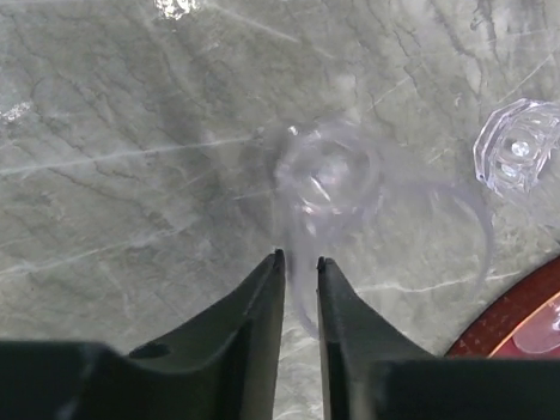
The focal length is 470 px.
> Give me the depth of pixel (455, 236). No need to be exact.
24 cm.
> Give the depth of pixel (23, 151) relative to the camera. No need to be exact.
16 cm.
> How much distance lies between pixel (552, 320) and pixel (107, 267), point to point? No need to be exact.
27 cm.
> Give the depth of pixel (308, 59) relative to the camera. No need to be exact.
18 cm.
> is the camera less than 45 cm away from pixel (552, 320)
Yes.
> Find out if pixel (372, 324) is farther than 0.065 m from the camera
Yes.
